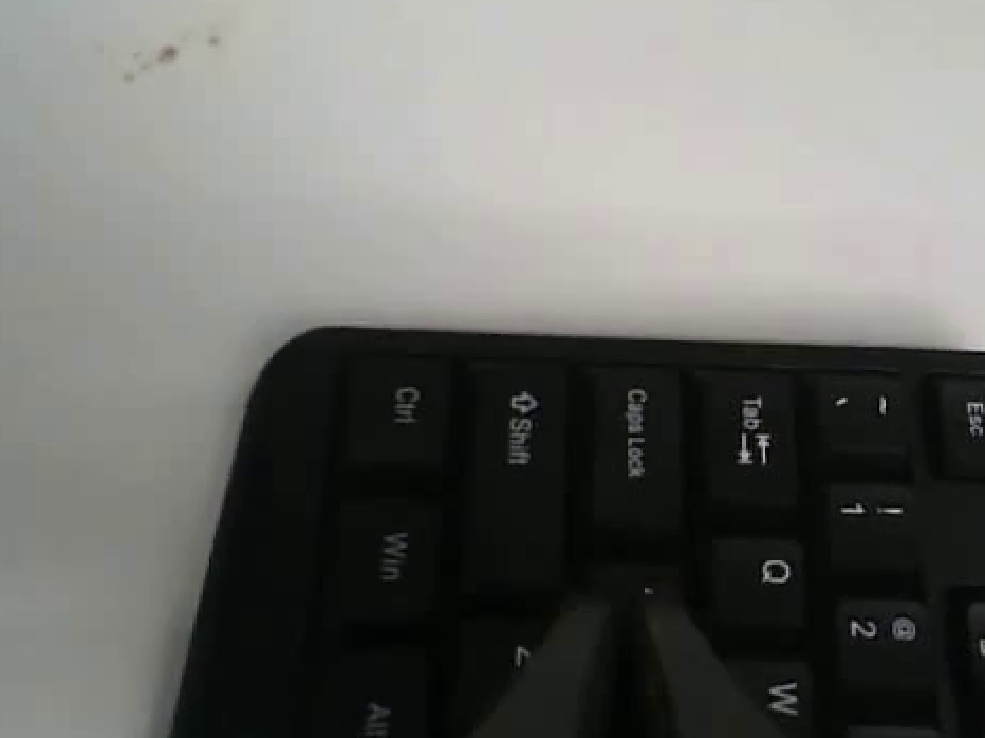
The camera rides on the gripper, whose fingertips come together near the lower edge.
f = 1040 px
To land the fingertips on the keyboard seen at 421,434, translate the gripper 3.1 cm left, 1.6 cm up and 5.4 cm forward.
